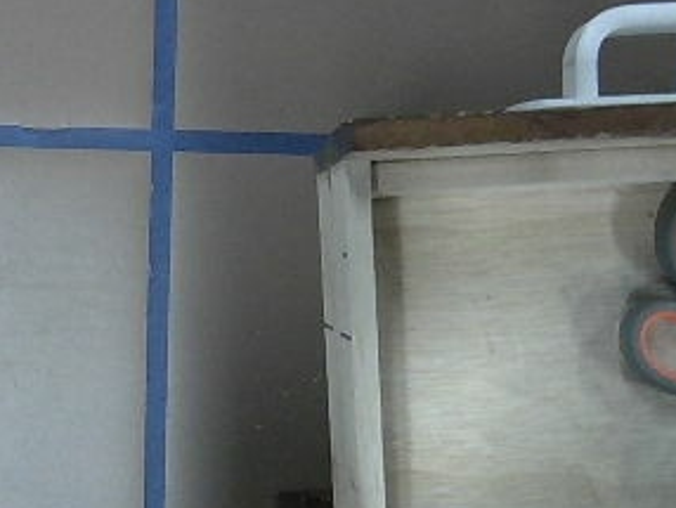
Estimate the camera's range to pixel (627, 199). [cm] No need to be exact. 41 centimeters.
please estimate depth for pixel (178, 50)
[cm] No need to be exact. 49 centimeters.
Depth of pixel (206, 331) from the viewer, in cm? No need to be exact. 51 centimeters.
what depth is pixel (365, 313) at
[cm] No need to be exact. 36 centimeters.
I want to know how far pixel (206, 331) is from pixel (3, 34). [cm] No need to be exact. 16 centimeters.
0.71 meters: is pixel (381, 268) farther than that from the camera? No.
